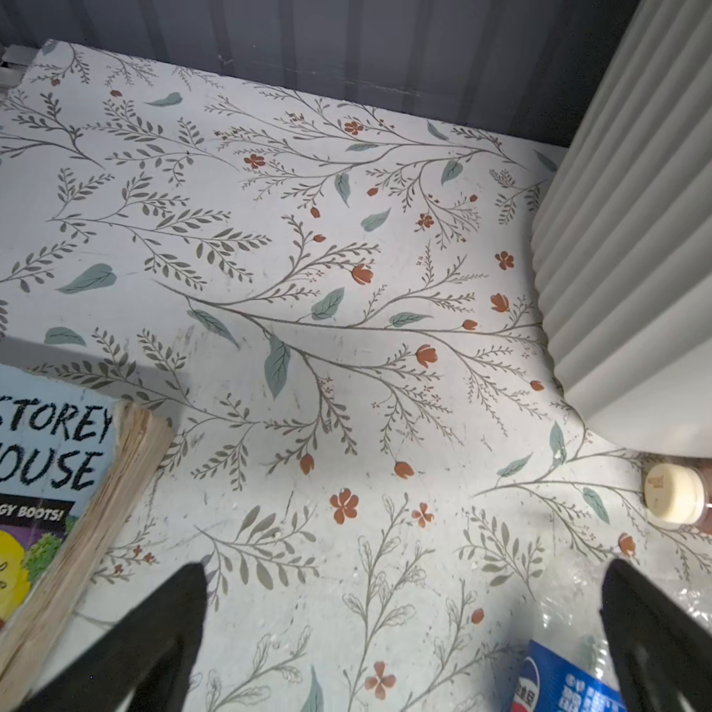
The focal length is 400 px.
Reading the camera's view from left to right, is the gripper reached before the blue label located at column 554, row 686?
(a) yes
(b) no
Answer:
(a)
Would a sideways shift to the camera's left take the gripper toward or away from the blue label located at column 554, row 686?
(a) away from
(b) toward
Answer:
(a)
